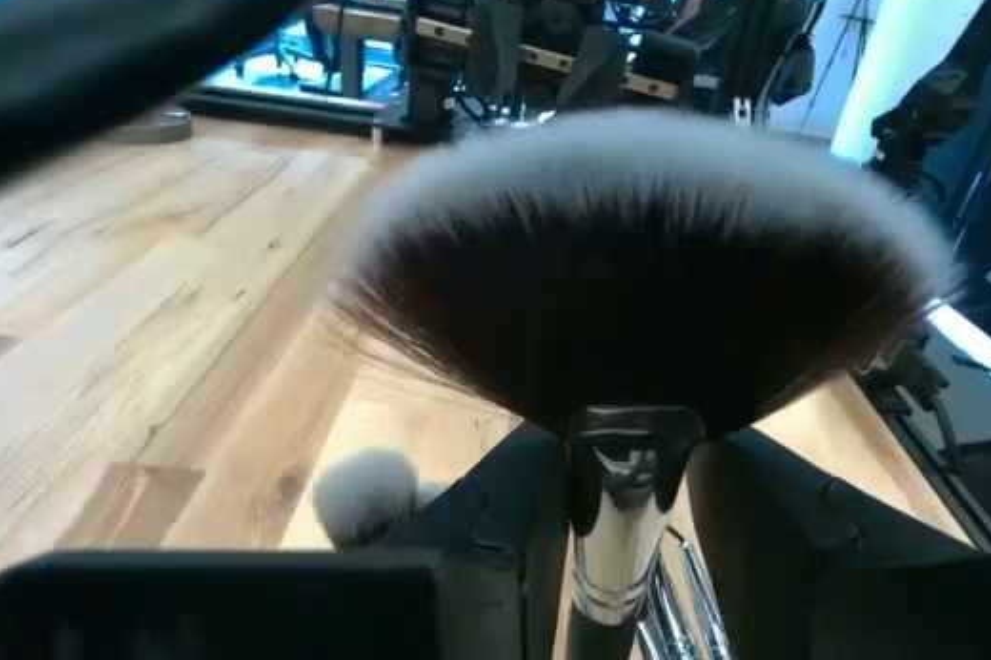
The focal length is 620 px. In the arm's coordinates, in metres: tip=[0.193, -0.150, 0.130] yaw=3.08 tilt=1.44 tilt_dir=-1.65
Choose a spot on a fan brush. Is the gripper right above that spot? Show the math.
Fan brush: at (639, 281)
Where the gripper would land: below the image
Error right in the image: about -0.008 m
Error up in the image: about -0.018 m, after correcting for the viewing angle (in raw pixels, the point is above the landing spot)
Image right, in the arm's axes = (cos(yaw), sin(yaw)) = (cos(3.08), sin(3.08)) = (-0.998, 0.062)
Image up, in the arm's axes = (-sin(yaw), cos(yaw)) = (-0.062, -0.998)
Move = error right * image right + error up * image up = -0.008 * (-0.998, 0.062) + (-0.018) * (-0.062, -0.998) = (0.009, 0.017) m
Goal = tip + move = (0.193, -0.150) + (0.009, 0.017) = (0.202, -0.133) m
Length of the move = sqrt(0.009^2 + 0.017^2) = 0.019 m
Lined up (within 0.02 m)? 0.019 < 0.02, so yes
